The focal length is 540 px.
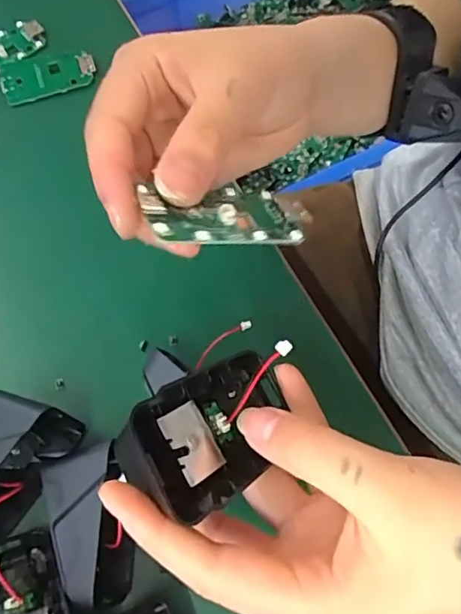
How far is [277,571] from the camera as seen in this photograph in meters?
0.183

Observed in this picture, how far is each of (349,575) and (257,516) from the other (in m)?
0.052

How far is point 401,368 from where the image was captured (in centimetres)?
38.2

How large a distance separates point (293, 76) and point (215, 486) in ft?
0.523

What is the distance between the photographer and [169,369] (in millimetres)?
261

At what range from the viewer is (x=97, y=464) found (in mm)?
245

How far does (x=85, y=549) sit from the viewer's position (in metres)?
0.234

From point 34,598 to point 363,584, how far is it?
160 millimetres

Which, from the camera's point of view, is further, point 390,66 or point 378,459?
point 390,66

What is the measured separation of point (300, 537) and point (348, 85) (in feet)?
0.653

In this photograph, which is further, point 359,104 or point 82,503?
point 359,104

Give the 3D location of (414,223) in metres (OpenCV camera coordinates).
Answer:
(0.133, -0.061, 0.397)

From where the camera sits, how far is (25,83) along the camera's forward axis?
359 millimetres

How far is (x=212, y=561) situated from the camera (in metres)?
0.181

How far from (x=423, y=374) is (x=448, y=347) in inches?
1.10

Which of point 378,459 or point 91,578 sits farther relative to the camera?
point 91,578

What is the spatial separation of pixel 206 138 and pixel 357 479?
123 millimetres

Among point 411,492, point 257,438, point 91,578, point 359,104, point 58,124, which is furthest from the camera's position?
point 58,124

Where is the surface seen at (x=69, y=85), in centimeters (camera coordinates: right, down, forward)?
(-11.1, -15.3, 36.2)

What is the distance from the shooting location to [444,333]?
35.9 cm

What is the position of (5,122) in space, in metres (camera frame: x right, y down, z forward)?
(-0.152, -0.125, 0.355)

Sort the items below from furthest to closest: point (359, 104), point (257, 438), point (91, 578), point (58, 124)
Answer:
point (58, 124) → point (359, 104) → point (91, 578) → point (257, 438)

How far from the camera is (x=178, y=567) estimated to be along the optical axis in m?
0.181
